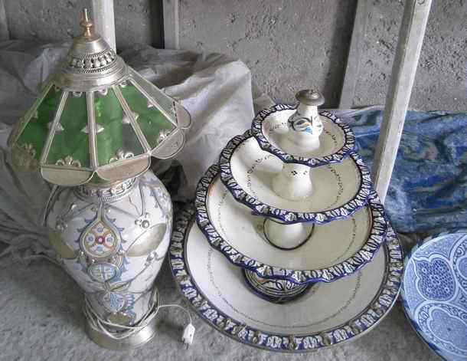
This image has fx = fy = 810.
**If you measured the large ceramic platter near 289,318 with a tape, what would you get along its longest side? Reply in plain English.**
It's 1.5 ft long.

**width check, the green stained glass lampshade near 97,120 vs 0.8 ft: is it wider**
Yes

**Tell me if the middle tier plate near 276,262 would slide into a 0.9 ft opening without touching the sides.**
No

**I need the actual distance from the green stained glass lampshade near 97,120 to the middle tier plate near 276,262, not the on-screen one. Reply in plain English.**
They're about 1.7 ft apart.

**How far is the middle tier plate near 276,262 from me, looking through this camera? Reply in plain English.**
Roughly 5.7 ft.

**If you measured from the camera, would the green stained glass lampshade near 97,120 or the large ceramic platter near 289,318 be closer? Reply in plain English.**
The green stained glass lampshade is closest.

